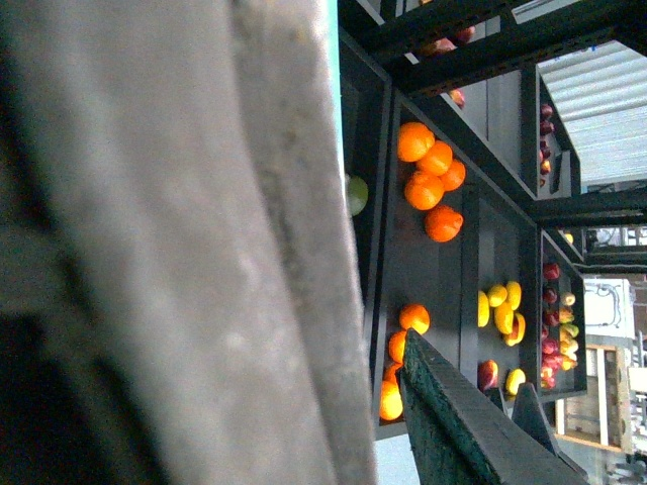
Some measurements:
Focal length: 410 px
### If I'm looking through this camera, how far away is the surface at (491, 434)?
approx. 0.066 m

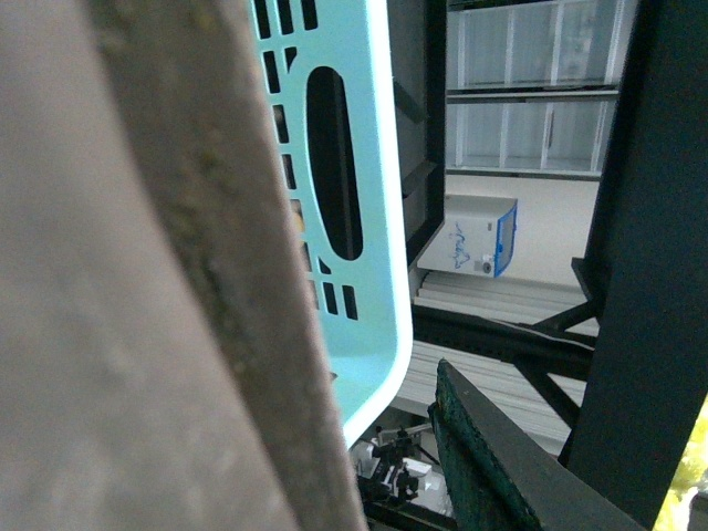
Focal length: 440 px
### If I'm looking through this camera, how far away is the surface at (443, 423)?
approx. 0.092 m

